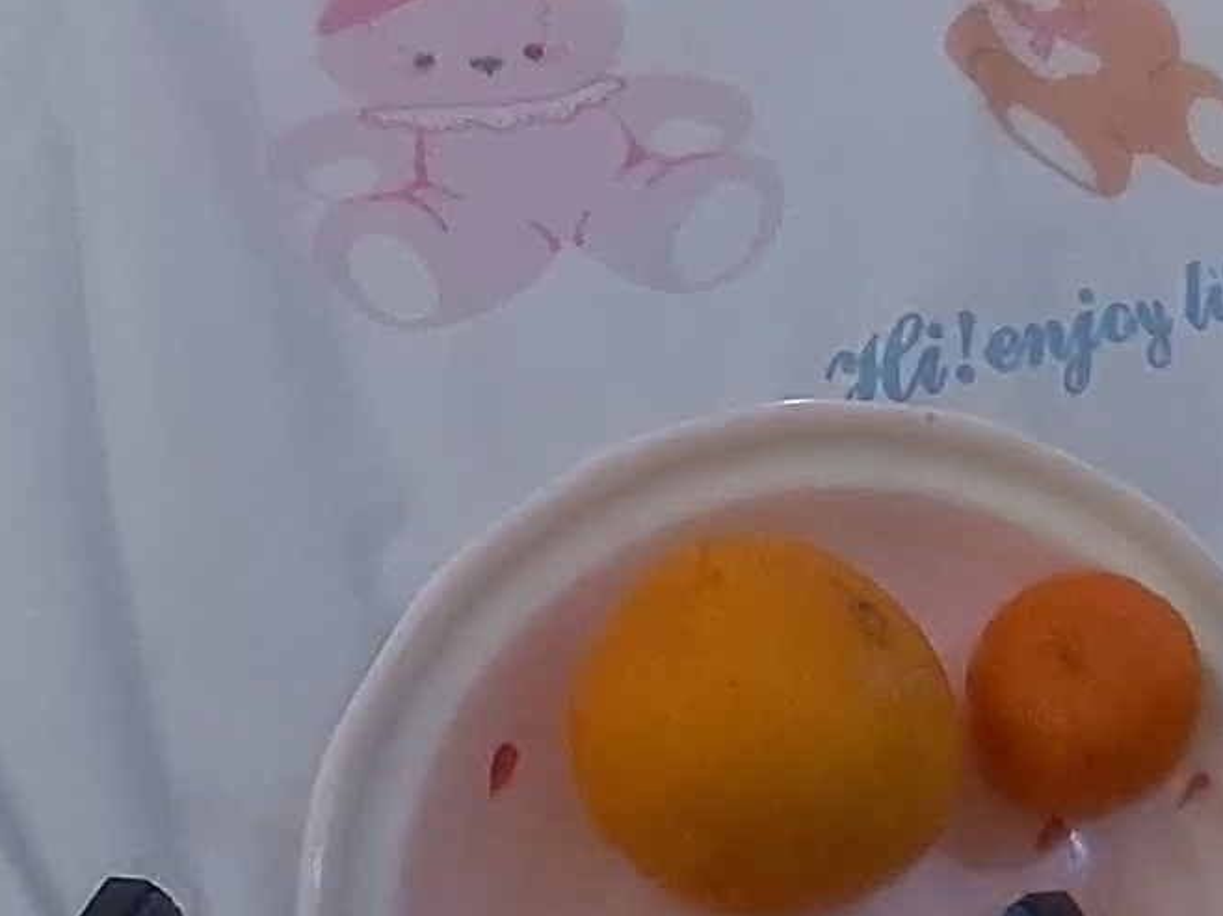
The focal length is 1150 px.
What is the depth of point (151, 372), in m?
0.217
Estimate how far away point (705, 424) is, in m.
0.212
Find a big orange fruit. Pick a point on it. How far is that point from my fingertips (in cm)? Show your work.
Where the fingertips would meet: pixel (579, 892), depth ≈ 13.1 cm
Big orange fruit: pixel (757, 714), depth ≈ 16.2 cm
Ahead = object depth - fingertip depth = 16.2 - 13.1 = 3.1 cm
Right of the fingertips ≈ 2.5 cm
Down from the fingertips ≈ -1.8 cm
Straight-line distance = √(ahead² + right² + down²) = √(3.1² + 2.5² + (-1.8)²) = 4.4 cm
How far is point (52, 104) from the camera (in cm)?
23.6
